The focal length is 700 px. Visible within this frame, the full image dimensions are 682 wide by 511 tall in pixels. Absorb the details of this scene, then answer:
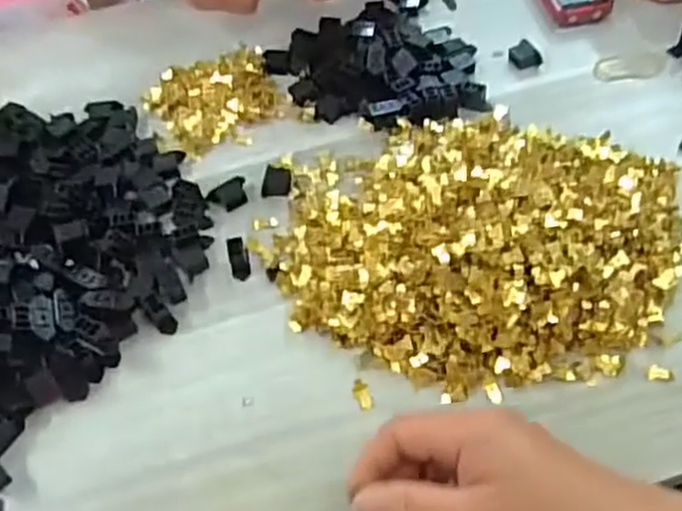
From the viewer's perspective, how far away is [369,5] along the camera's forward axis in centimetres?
66.3

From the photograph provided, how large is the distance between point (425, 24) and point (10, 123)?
358 mm

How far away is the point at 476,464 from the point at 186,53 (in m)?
0.506

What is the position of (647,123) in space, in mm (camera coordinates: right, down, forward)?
(237, -100, 547)

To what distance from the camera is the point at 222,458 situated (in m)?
0.404

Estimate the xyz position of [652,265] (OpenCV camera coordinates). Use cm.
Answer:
(20.0, 0.7, 44.5)

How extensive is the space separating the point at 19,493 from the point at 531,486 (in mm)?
293

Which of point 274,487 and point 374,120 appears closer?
point 274,487

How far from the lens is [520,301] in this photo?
16.33 inches

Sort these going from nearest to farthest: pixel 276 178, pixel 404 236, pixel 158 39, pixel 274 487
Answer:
1. pixel 274 487
2. pixel 404 236
3. pixel 276 178
4. pixel 158 39

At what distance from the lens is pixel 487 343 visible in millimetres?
416

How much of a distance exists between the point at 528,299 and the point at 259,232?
202mm

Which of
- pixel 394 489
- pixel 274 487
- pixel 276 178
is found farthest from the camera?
pixel 276 178

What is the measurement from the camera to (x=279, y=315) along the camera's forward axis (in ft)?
1.519

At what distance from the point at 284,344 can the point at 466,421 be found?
170mm

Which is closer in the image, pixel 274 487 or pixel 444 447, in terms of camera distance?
pixel 444 447

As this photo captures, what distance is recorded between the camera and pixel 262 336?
45.4cm

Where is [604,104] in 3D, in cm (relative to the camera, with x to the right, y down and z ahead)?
(21.0, -11.8, 56.5)

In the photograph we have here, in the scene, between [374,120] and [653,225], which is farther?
[374,120]

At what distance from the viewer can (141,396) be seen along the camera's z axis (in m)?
0.436

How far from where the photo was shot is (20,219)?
0.489 meters

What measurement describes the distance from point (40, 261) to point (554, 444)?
13.43 inches

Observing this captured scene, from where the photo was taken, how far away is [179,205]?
52.1cm
